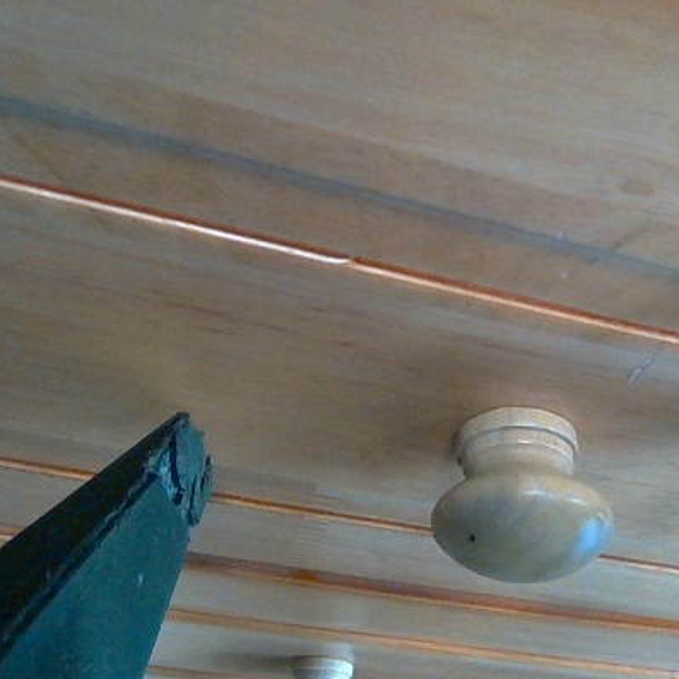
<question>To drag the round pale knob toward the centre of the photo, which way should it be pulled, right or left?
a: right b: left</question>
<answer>b: left</answer>
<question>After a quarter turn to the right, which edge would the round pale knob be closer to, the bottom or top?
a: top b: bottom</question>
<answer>b: bottom</answer>
